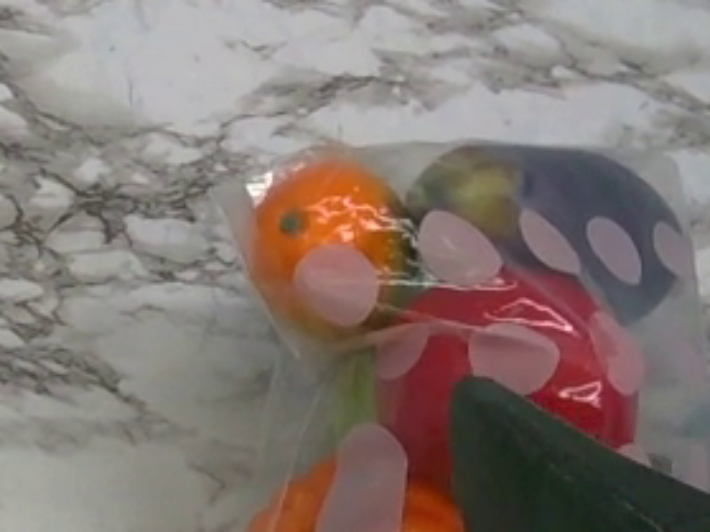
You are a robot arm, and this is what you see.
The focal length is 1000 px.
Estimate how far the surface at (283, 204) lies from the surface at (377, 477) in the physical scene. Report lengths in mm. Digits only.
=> 89
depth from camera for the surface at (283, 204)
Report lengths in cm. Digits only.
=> 31.3
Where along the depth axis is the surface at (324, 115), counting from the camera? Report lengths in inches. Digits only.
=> 20.7
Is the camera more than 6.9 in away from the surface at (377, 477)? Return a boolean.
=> True
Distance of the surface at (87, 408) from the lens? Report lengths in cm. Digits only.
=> 40.9
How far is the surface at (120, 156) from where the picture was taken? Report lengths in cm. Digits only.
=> 46.9
